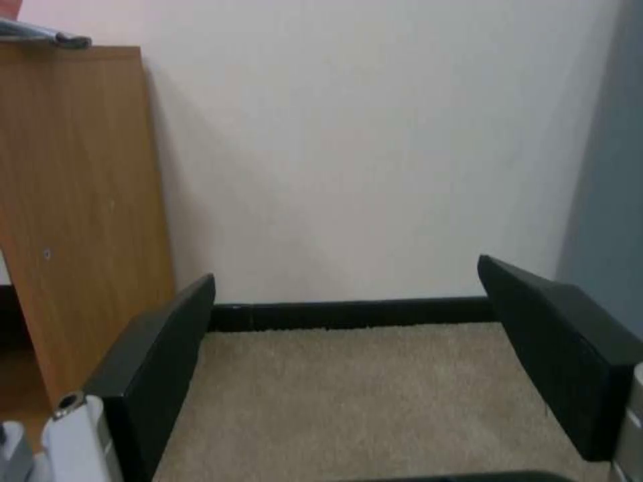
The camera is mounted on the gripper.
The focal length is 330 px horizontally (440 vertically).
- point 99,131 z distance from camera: 432 mm
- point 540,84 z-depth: 571 mm
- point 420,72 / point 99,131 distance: 502 mm
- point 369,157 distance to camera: 613 mm
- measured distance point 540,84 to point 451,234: 253 mm
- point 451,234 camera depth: 664 mm
